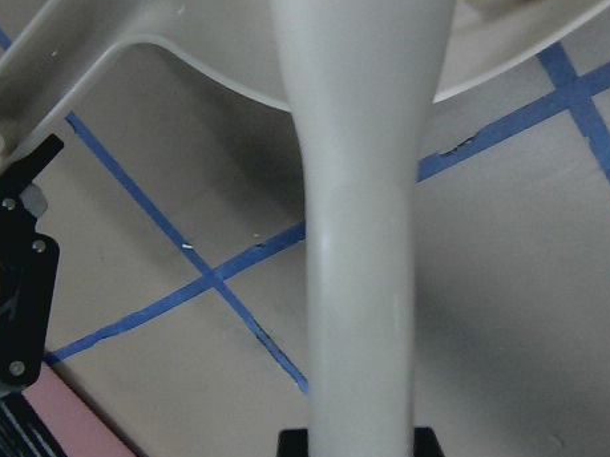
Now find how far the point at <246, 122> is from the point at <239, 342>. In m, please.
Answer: 0.168
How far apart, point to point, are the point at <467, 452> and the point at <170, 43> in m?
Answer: 0.315
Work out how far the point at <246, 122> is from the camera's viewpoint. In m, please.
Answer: 0.320
